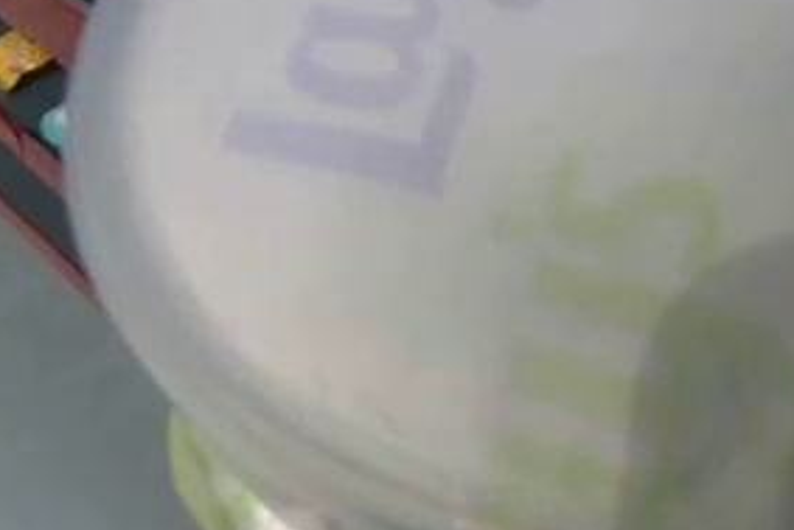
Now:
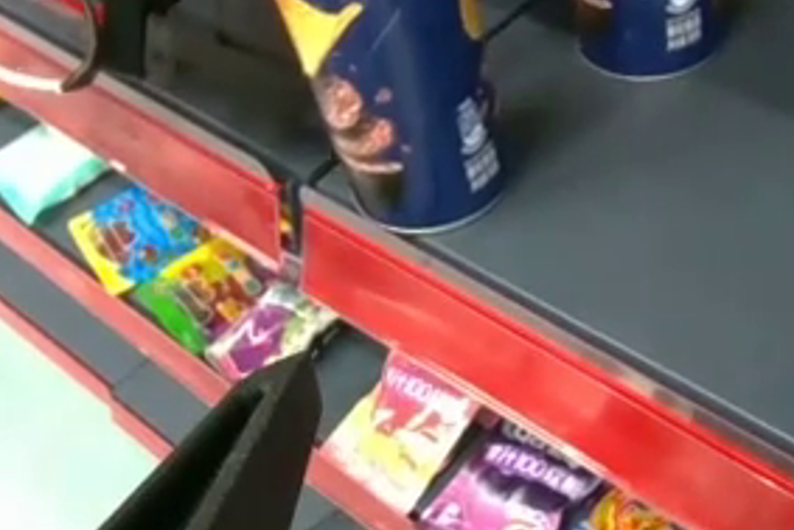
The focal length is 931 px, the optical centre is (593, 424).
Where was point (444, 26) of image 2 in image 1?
moved
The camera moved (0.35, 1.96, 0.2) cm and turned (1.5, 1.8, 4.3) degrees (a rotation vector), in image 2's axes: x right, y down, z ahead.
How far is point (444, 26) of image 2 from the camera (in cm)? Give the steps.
In image 1: it moved, so can't triangulate
Depth ≈ 29.4 cm
